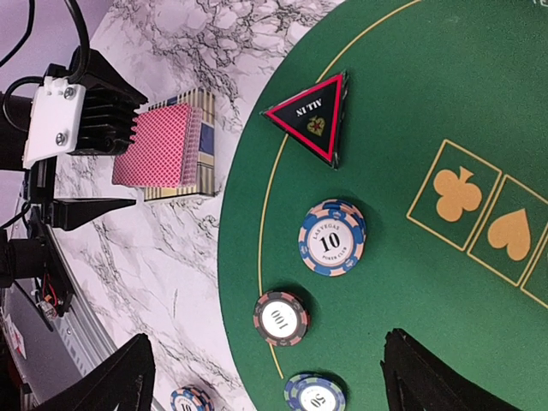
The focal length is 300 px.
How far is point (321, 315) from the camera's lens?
0.19 m

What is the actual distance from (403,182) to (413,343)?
113 mm

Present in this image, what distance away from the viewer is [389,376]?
0.287 ft

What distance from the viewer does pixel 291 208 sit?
0.660ft

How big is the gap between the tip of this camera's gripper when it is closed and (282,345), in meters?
0.10

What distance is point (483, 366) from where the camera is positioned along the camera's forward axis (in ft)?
0.44

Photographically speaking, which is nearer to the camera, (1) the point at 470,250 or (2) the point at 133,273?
(1) the point at 470,250

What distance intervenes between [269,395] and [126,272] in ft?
0.61

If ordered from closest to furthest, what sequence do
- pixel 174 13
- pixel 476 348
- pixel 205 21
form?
pixel 476 348 → pixel 205 21 → pixel 174 13

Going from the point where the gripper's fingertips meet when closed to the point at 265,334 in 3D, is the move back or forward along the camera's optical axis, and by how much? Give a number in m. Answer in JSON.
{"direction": "forward", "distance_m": 0.098}

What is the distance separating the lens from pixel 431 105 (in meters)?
0.16

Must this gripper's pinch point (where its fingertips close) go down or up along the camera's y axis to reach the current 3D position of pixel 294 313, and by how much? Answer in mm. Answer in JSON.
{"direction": "down", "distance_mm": 20}

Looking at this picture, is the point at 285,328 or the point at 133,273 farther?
the point at 133,273

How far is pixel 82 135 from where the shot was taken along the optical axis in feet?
0.43

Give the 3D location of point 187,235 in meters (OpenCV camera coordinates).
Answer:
(-0.067, 0.027, 0.243)

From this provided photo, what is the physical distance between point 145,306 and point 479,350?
28.4 centimetres

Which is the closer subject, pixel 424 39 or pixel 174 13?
pixel 424 39

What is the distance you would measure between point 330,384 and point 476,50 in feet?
0.82

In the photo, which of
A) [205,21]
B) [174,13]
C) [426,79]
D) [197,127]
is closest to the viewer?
[426,79]

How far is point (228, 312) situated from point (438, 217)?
16.5 cm

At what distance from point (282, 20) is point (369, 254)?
0.649 ft

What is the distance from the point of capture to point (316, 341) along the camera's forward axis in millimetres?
185

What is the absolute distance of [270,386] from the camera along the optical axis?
197 mm

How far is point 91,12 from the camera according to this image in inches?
14.70

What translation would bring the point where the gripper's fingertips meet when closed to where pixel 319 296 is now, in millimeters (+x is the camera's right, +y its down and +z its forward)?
(34, 10, 94)

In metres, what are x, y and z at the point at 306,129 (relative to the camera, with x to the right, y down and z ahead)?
(0.026, -0.048, 0.189)

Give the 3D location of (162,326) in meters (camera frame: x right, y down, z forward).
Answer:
(-0.100, 0.117, 0.252)
